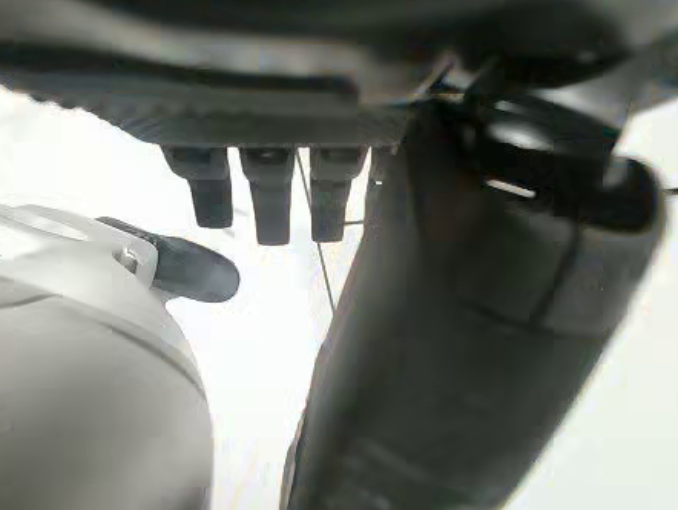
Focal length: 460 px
depth from camera for the spot at <223, 220>
Measure in cm. A rough figure will do. Answer: 12
distance from camera to the spot at <97, 389>? Measure in cm. A rough figure will do. Answer: 12
The spot at <167, 381> nearer to the lens than the spot at <120, 483>? True or false? Answer: false
Range to the spot at <206, 440>? Measure in cm. A rough figure will do. Answer: 15
Taking the spot at <140, 346> as the reference, how far behind it is the spot at <2, 152> in depth? Measure in cm. A rough figure will do. Answer: 41
